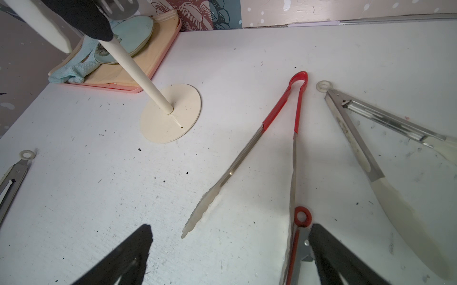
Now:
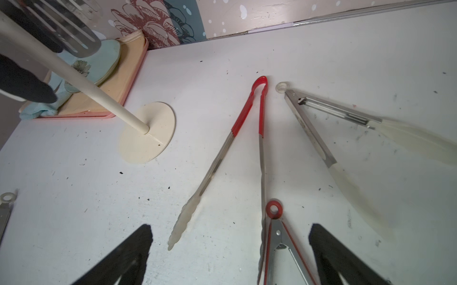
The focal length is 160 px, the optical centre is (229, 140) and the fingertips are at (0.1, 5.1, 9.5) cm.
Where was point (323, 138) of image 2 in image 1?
[369, 148]
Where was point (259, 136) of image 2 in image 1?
[294, 134]
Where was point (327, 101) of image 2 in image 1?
[376, 107]
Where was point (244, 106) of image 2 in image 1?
[279, 101]
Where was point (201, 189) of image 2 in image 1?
[223, 181]
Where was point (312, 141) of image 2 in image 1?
[354, 149]
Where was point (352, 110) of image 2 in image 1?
[406, 121]
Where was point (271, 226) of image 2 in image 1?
[299, 234]
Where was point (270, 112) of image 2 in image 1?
[306, 110]
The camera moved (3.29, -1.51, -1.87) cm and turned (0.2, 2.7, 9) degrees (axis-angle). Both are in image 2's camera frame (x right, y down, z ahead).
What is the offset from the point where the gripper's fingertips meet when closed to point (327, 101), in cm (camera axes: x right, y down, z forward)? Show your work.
Same point in image 1: (376, 107)
Lens distortion: small
Corrected for the turn = (376, 107) rotated by (-0.2, -2.7, -9) degrees = (356, 88)
Parallax in x = 356 - 327 = 29 px
Pixels from centre = 356 - 229 = 127 px
Depth = (focal length · move right - pixels from centre · move ahead) / parallax = (160 · 3.29 - 127 · (-1.87)) / 29 = (526.4 - (-237.49)) / 29 = 763.89 / 29 = 26.3 cm
Right of the camera ≈ 16.1 cm
Down from the camera ≈ -6.1 cm
Offset = (right, down, depth) - fingertips = (16.1, -6.1, 26.3) - (0.1, 5.1, 9.5) = (16.0, -11.2, 16.8) cm
Would closing now pinch that exact spot? no
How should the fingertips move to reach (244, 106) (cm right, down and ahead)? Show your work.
Same point in image 1: (279, 101)
Lens distortion: small
Corrected for the turn = (279, 101) rotated by (-0.2, -2.7, -9) degrees = (264, 95)
Parallax in x = 264 - 244 = 20 px
Pixels from centre = 264 - 229 = 35 px
Depth = (focal length · move right - pixels from centre · move ahead) / parallax = (160 · 3.29 - 35 · (-1.87)) / 20 = (526.4 - (-65.45)) / 20 = 591.85 / 20 = 29.6 cm
Right of the camera ≈ 2.8 cm
Down from the camera ≈ -5.9 cm
Offset = (right, down, depth) - fingertips = (2.8, -5.9, 29.6) - (0.1, 5.1, 9.5) = (2.7, -11.0, 20.1) cm
Would closing now pinch that exact spot? no
